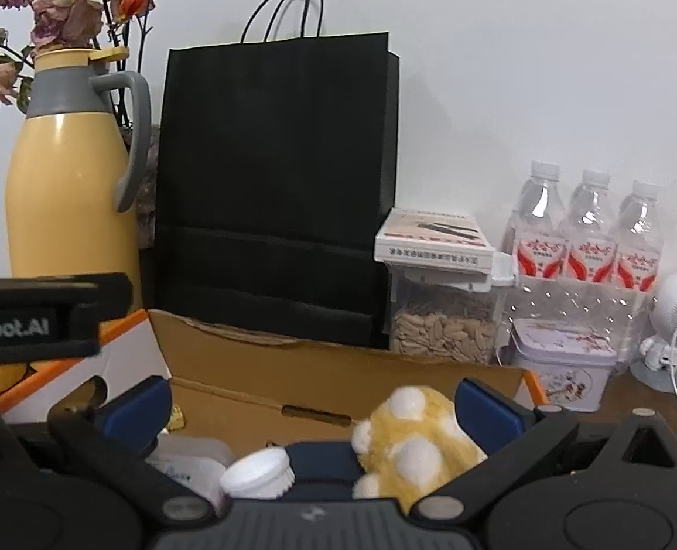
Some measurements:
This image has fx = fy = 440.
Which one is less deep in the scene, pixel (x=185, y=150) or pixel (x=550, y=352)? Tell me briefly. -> Should be pixel (x=550, y=352).
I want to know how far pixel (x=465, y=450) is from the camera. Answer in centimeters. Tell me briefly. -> 18.0 cm, roughly.
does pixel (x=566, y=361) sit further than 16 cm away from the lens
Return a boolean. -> true
